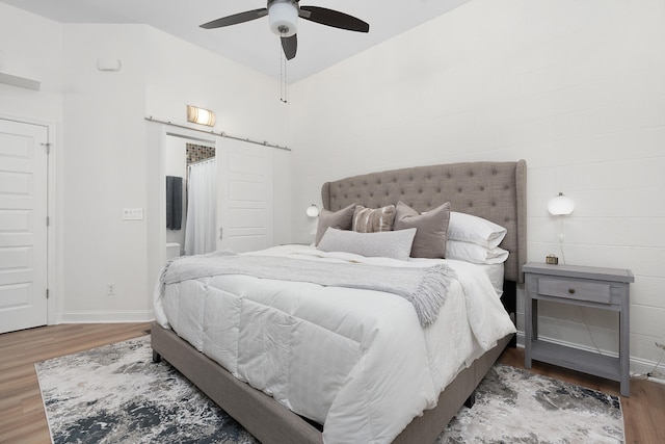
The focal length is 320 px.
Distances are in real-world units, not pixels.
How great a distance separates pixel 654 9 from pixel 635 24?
0.11 meters

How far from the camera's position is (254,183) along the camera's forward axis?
4195 mm

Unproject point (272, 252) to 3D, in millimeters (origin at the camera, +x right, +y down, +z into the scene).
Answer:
(-522, 263, 2807)

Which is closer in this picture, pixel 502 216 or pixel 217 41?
pixel 502 216

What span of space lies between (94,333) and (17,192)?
5.00 feet

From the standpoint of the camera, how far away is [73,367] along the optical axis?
2.25 metres

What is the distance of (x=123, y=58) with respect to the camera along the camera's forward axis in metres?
3.32

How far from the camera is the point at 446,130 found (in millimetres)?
3037

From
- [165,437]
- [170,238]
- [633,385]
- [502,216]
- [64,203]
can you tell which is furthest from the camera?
[170,238]

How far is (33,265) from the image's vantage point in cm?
314

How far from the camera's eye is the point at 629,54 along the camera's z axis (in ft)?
7.09

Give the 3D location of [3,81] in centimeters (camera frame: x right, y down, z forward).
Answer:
(-298, -127, 292)

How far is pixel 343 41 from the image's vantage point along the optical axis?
349 centimetres

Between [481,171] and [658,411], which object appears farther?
[481,171]

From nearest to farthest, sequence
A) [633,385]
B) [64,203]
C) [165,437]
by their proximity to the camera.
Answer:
[165,437]
[633,385]
[64,203]

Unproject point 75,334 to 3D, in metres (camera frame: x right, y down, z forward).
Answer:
(-2.35, 1.03, 2.94)

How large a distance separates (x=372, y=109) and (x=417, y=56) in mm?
682

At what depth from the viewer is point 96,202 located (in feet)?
10.9

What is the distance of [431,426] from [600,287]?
145cm

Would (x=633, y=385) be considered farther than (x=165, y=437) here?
Yes

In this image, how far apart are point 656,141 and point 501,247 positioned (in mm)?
1147

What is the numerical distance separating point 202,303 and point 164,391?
2.05ft

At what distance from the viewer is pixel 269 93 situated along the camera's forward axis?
442 centimetres
